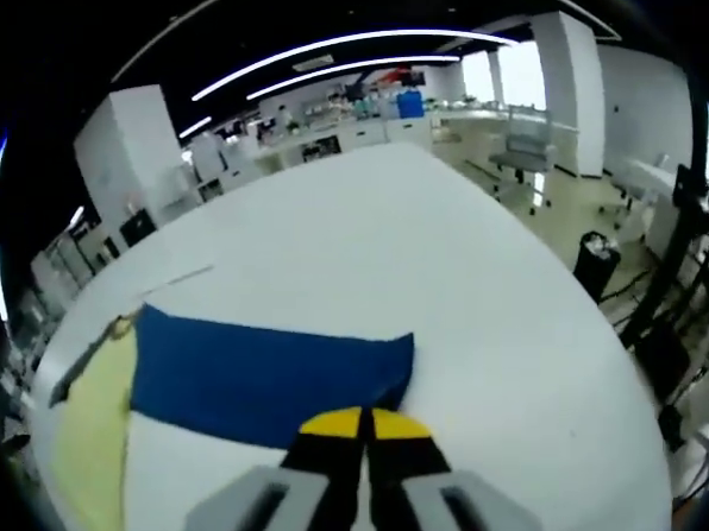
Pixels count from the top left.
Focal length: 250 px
Would you say the spot at pixel (x=252, y=102) or the spot at pixel (x=426, y=278) is farther from the camera? Return JSON.
=> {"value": "spot at pixel (x=252, y=102)"}
How far apart, point to point, are the spot at pixel (x=252, y=102) and the spot at pixel (x=270, y=150) in centimetres? Return JSON.
=> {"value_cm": 479.0}
Can you tell me whether the spot at pixel (x=270, y=150) or the spot at pixel (x=234, y=254) is closer to the camera? Return JSON.
=> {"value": "spot at pixel (x=234, y=254)"}
Guess how far the spot at pixel (x=419, y=130) is from the lens. Use centimetres. Return JSON.
=> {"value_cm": 190.7}
Kindly provide the distance between the spot at pixel (x=502, y=367) and the spot at pixel (x=234, y=254). Use centimetres. Return JSON.
=> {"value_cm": 39.6}
